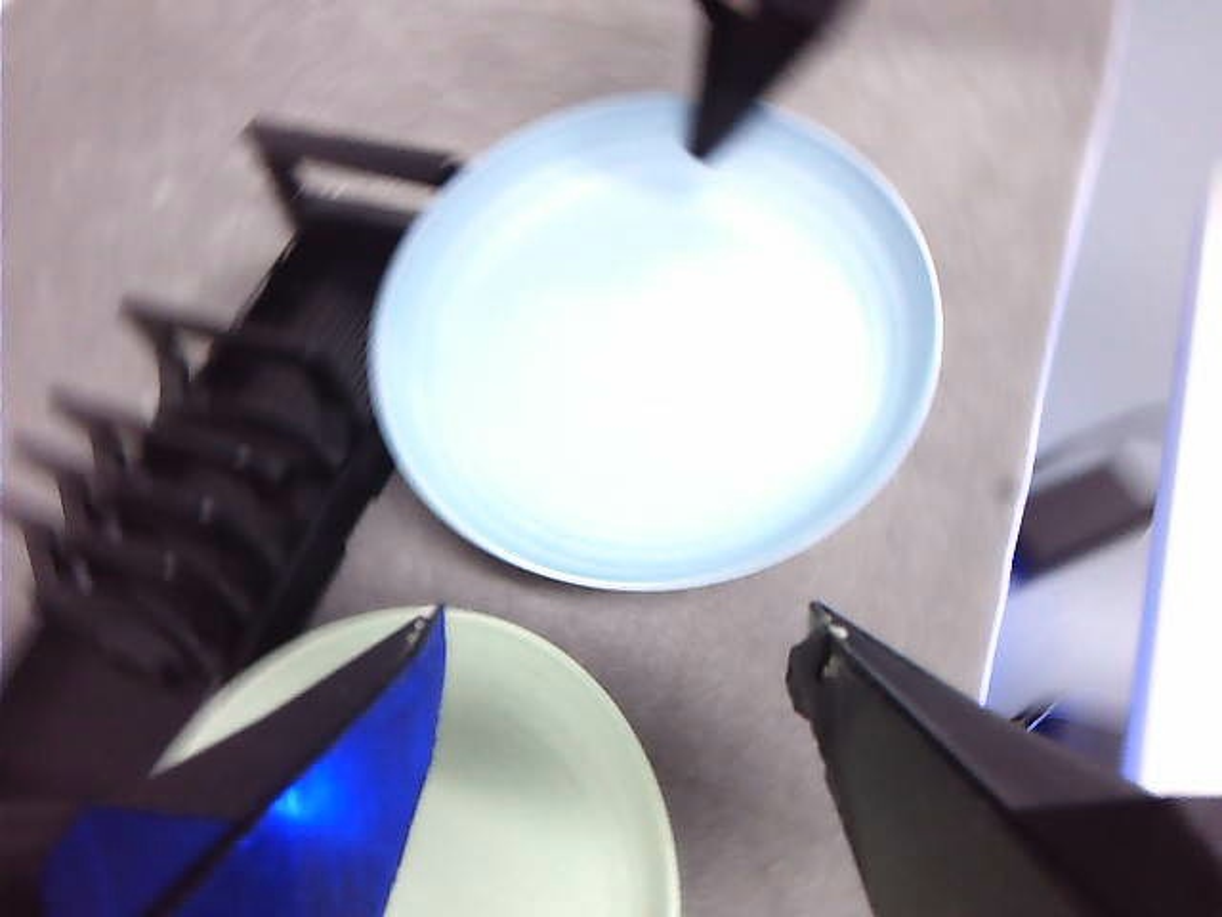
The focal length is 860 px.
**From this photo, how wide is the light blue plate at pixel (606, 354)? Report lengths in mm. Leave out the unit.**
228

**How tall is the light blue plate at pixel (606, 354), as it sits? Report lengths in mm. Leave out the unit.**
86

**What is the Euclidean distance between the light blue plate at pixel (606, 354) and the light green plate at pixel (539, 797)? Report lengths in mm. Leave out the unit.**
178

